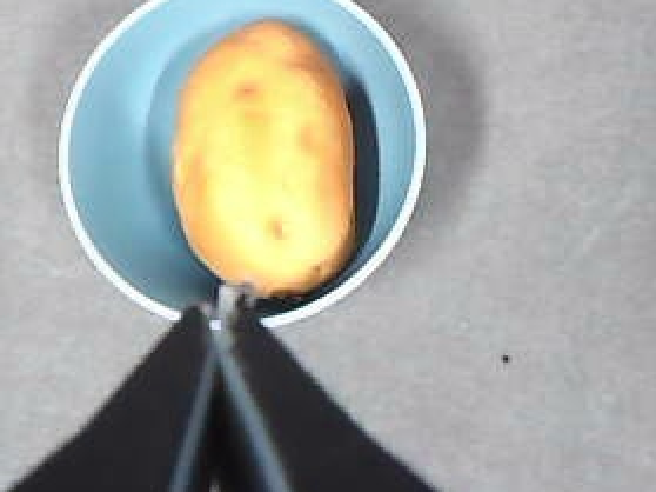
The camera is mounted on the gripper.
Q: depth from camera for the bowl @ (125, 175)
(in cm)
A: 36.6
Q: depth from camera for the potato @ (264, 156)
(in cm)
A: 33.2
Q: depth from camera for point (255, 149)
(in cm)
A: 33.3
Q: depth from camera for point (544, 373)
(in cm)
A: 37.3
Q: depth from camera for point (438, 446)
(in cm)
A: 37.2
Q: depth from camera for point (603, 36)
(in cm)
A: 39.0
